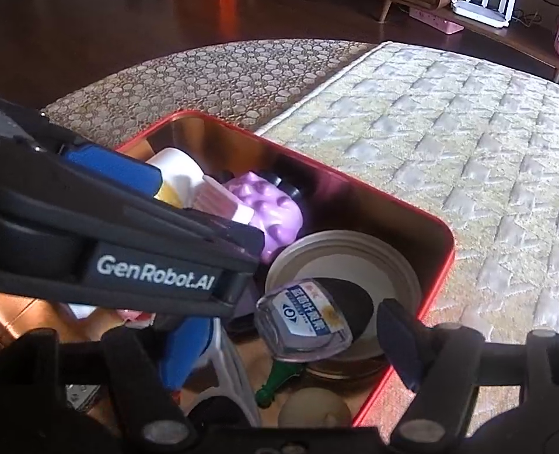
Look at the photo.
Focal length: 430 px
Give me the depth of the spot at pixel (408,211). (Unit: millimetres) 205mm
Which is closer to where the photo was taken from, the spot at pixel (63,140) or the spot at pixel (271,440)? The spot at pixel (271,440)
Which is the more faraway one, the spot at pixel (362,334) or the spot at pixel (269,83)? The spot at pixel (269,83)
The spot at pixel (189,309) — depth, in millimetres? 101mm
